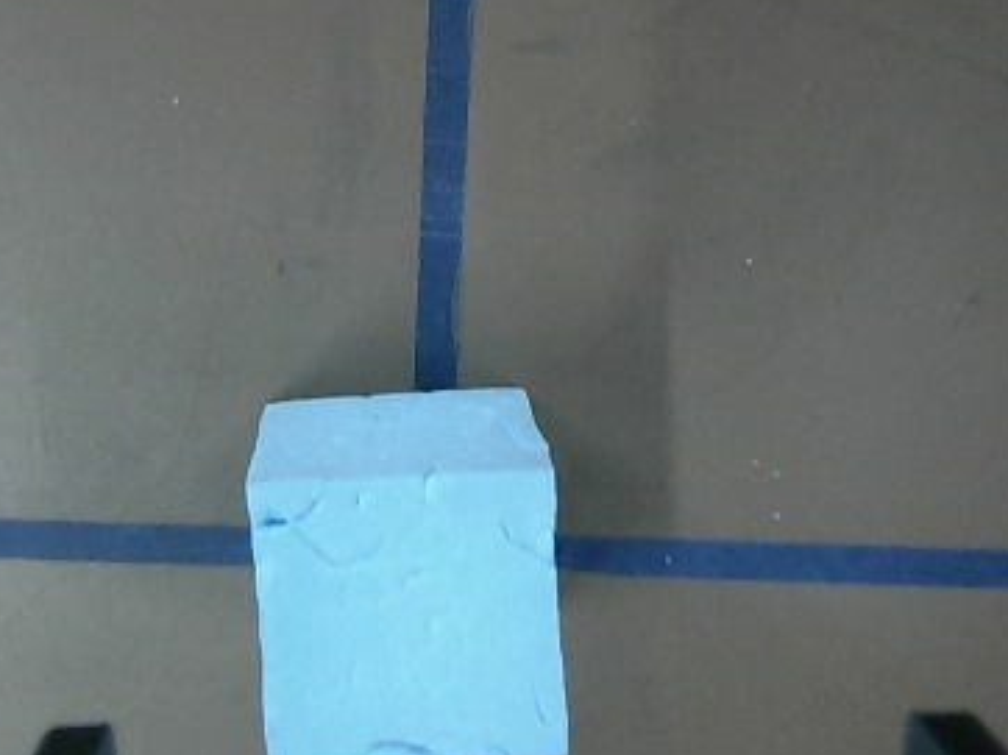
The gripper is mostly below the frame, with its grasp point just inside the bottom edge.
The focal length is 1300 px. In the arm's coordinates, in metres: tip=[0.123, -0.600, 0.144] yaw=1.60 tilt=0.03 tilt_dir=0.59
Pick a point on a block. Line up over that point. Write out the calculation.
Block: at (405, 505)
Where the gripper would land: (463, 524)
Error right in the picture ≈ -0.011 m
Error up in the picture ≈ 0.004 m
Picture right, in the arm's axes = (cos(yaw), sin(yaw)) = (cos(1.60), sin(1.60)) = (-0.029, 1.000)
Picture up, in the arm's axes = (-sin(yaw), cos(yaw)) = (-1.000, -0.029)
Move = error right × picture right + error up × picture up = -0.011 × (-0.029, 1.000) + 0.004 × (-1.000, -0.029) = (-0.004, -0.011) m
Goal = tip + move = (0.123, -0.600) + (-0.004, -0.011) = (0.119, -0.611) m
Distance to move = √((-0.004)² + (-0.011)²) = 0.012 m
Lined up before the move (within 0.02 m)? 0.012 < 0.02, so yes
